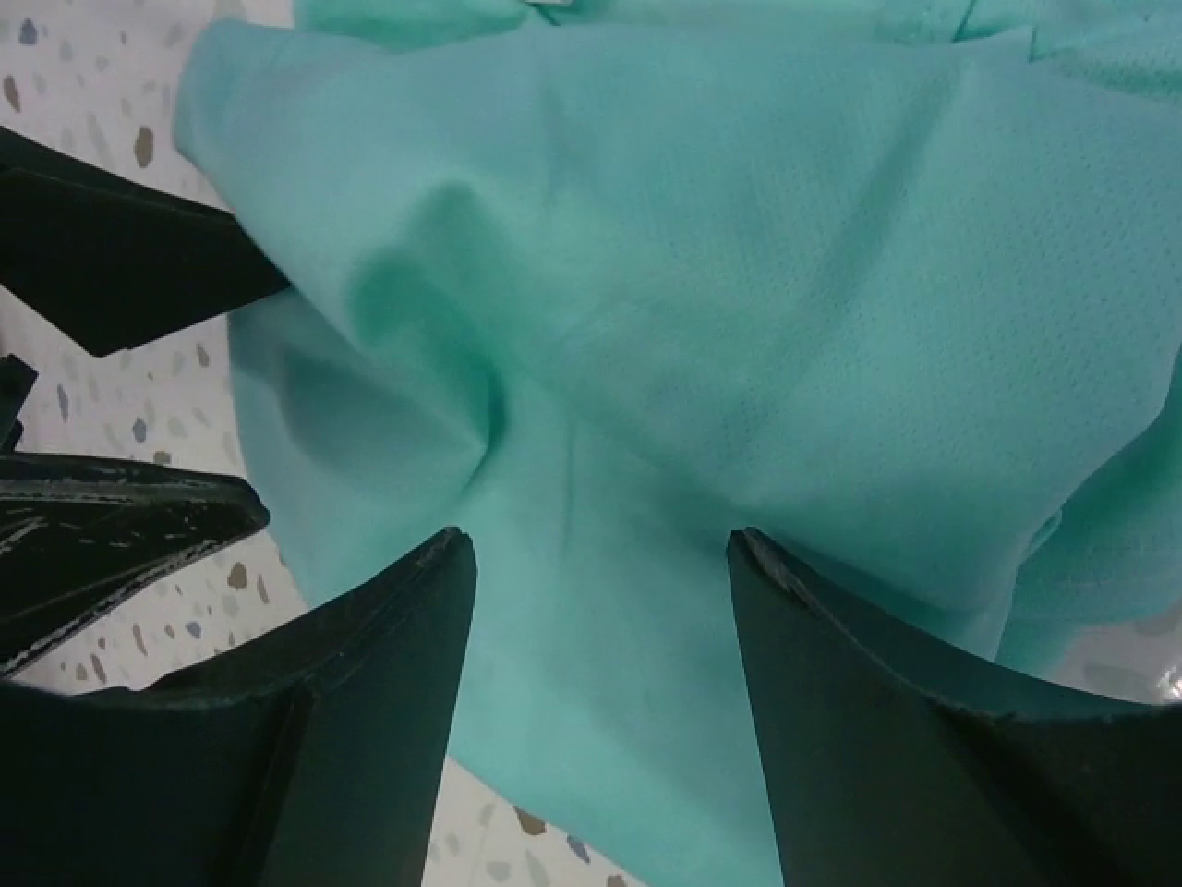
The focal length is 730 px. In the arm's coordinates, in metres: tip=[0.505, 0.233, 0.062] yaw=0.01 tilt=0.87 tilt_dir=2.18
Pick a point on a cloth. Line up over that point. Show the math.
Cloth: at (667, 276)
Where the gripper would land: (662, 513)
Offset right in the image ≈ 0.021 m
Offset up in the image ≈ 0.052 m
Image right, in the arm's axes = (cos(yaw), sin(yaw)) = (cos(0.01), sin(0.01)) = (1.000, 0.010)
Image up, in the arm's axes = (-sin(yaw), cos(yaw)) = (-0.010, 1.000)
Move = offset right × image right + offset up × image up = 0.021 × (1.000, 0.010) + 0.052 × (-0.010, 1.000) = (0.020, 0.052) m
Goal = tip + move = (0.505, 0.233) + (0.020, 0.052) = (0.525, 0.285) m
Distance to move = √(0.020² + 0.052²) = 0.056 m
Lined up already (within 0.02 m)? 0.056 ≥ 0.02, so no
